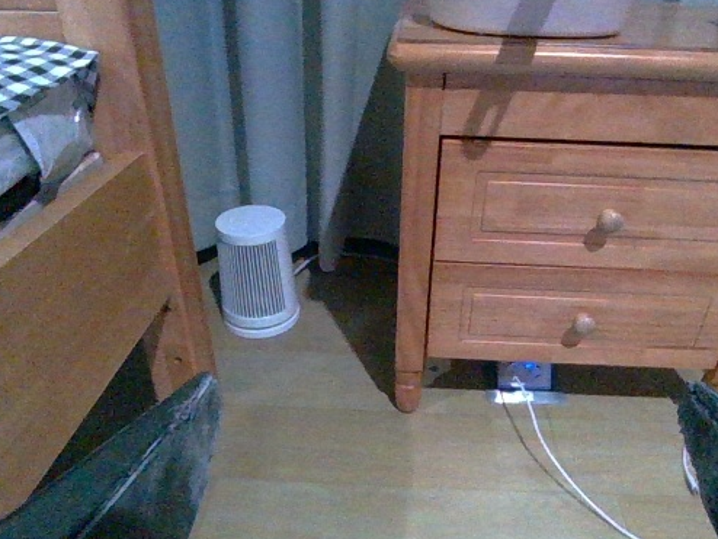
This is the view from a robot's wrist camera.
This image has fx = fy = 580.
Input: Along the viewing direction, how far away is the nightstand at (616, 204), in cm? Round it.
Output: Approximately 63 centimetres.
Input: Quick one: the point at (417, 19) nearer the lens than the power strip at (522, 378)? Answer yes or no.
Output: Yes.
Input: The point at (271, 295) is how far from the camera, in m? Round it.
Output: I'd estimate 0.96 metres.
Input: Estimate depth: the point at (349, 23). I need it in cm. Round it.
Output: I'd say 84 centimetres.
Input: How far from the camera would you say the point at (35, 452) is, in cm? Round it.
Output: Roughly 40 centimetres.
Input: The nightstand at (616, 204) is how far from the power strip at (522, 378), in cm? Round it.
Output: About 32 centimetres apart.
